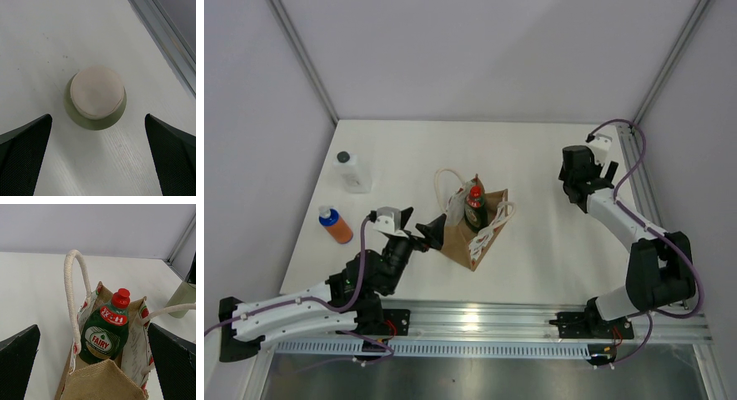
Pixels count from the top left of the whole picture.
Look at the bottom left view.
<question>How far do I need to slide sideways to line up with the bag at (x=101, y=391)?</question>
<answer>11 mm right</answer>
